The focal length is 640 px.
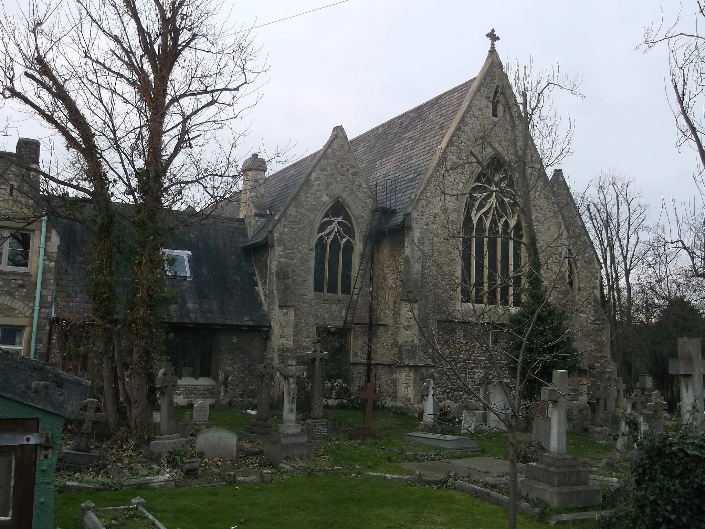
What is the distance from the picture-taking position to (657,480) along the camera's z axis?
7676 mm

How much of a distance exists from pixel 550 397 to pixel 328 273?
1208 cm

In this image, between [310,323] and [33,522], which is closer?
[33,522]

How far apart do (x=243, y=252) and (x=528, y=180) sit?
10.3 meters

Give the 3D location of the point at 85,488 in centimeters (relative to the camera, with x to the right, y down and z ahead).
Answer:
(-405, 341, 967)

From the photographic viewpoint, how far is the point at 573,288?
897 inches

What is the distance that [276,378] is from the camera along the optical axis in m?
20.3

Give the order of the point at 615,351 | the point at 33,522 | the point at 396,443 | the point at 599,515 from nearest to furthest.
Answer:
1. the point at 33,522
2. the point at 599,515
3. the point at 396,443
4. the point at 615,351

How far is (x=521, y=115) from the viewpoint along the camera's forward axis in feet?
73.4

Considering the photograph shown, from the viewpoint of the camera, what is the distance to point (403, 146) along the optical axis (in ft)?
79.5

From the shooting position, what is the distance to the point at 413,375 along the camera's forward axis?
1961 cm

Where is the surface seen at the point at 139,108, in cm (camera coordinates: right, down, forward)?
(-476, -349, 1424)

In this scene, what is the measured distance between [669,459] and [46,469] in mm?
6805

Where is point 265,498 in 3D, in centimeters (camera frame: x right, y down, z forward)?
(-132, 354, 962)

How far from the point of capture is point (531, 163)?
74.0 feet

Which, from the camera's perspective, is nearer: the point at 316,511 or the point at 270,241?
the point at 316,511

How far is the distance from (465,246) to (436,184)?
404cm

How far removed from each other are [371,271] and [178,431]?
31.4 feet

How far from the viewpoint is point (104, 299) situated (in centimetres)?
1395

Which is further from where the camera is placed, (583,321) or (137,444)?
(583,321)

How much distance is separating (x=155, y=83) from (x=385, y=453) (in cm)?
974

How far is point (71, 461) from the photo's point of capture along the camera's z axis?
11055 mm

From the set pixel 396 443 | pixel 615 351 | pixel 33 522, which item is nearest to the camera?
pixel 33 522
